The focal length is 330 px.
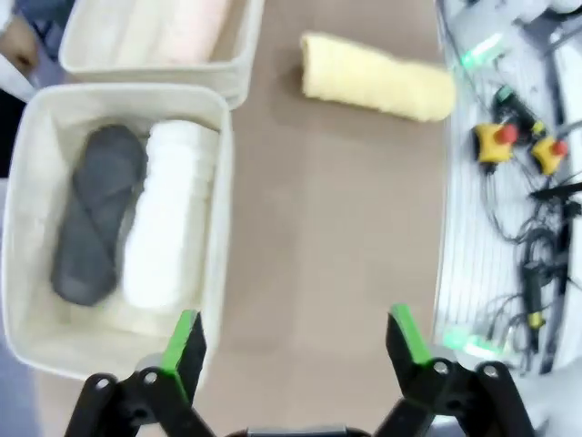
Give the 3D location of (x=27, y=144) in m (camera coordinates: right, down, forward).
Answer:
(-0.266, -0.080, 0.250)

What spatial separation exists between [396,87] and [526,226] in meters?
0.565

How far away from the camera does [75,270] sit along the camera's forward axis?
0.983ft

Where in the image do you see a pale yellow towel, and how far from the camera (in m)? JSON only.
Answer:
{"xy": [377, 76], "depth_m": 0.380}

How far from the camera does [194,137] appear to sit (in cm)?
32.6

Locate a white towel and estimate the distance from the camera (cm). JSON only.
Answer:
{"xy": [168, 228], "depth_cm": 32.2}

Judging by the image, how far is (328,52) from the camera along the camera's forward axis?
36.7cm

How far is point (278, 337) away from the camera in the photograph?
1.362 ft

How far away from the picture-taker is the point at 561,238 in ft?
2.239

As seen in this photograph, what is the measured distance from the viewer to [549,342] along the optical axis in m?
0.676

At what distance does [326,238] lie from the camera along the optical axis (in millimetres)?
433

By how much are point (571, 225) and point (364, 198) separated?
713 millimetres

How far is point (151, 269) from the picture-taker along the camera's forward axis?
12.49 inches

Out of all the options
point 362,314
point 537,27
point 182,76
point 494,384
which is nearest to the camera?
point 494,384

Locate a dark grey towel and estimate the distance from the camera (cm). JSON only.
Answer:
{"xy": [95, 214], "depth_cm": 31.3}

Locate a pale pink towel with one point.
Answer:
(195, 27)

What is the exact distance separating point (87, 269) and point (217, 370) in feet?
0.687

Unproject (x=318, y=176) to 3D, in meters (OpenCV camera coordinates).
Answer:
(0.038, -0.064, 0.435)

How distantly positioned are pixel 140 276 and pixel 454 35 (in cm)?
83.6

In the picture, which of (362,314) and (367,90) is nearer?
(367,90)

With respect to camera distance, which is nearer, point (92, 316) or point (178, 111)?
point (178, 111)
